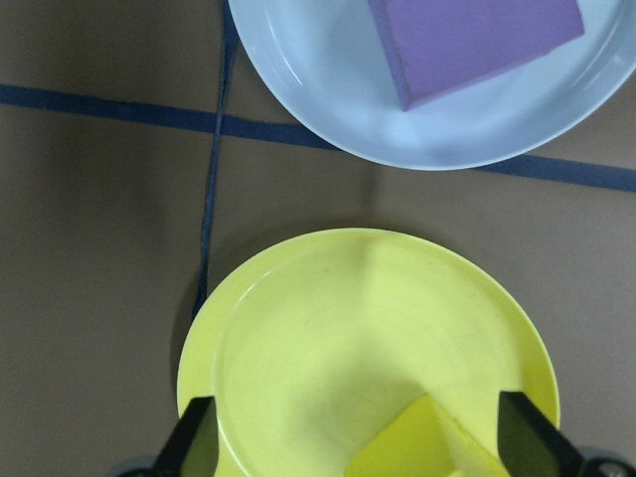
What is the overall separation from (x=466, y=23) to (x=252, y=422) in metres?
0.223

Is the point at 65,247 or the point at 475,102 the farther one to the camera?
the point at 65,247

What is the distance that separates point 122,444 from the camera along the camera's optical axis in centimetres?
27.8

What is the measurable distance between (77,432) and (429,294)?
9.04 inches

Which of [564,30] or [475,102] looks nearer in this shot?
[564,30]

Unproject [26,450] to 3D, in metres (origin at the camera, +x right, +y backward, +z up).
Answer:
(-0.188, -0.289, -0.135)

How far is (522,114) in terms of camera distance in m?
0.211

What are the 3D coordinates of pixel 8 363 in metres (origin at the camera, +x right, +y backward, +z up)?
(-0.192, -0.280, -0.077)

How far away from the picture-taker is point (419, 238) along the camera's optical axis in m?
0.223

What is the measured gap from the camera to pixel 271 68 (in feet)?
0.697

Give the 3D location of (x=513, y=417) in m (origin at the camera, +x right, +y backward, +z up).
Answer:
(0.056, -0.133, -0.052)

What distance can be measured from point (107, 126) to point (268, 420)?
0.599 ft

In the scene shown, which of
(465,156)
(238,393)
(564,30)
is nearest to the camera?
(564,30)

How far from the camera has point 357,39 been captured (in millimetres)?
214

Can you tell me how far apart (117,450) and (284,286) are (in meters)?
0.153

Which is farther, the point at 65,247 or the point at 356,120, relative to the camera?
the point at 65,247

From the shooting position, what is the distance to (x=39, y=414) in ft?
0.929

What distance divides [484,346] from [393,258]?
0.215ft

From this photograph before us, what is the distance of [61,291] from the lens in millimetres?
265

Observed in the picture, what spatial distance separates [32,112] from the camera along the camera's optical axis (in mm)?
247

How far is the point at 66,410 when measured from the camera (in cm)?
28.0

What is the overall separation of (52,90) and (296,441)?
0.761 ft

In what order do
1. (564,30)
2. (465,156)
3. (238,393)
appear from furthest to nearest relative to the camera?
1. (238,393)
2. (465,156)
3. (564,30)
